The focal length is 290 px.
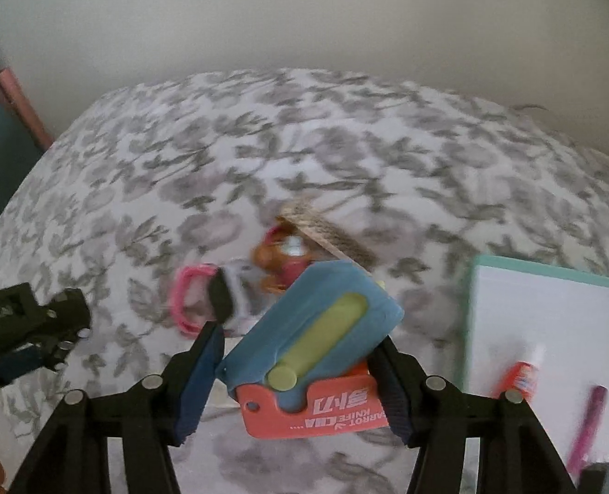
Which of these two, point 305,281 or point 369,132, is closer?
point 305,281

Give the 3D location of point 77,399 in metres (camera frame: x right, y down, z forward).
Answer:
(-0.064, 0.044, 0.053)

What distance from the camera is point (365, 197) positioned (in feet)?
0.836

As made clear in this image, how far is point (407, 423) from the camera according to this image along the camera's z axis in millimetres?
62

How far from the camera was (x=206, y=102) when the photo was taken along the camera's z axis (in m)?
0.395

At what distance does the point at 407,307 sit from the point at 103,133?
58.1 cm

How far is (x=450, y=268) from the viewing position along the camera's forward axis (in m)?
0.211

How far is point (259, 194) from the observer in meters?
0.274

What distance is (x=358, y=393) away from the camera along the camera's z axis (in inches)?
3.62

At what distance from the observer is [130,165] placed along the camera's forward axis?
341 millimetres

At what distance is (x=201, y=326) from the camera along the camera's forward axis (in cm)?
21.0

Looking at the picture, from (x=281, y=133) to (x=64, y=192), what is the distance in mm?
378

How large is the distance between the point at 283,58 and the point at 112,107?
41.2 centimetres

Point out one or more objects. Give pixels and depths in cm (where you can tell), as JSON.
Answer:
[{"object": "pink-strapped watch", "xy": [212, 296], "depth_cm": 18.9}, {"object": "small red glue bottle", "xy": [524, 375]}, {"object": "pink pen", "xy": [587, 430]}, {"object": "teal-rimmed white tray", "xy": [471, 319], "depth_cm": 16.2}]

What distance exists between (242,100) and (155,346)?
0.350 m

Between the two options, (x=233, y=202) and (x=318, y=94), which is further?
(x=318, y=94)

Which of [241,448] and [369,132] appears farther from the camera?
[369,132]

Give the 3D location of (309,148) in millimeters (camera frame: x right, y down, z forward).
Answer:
(6, -108, 299)
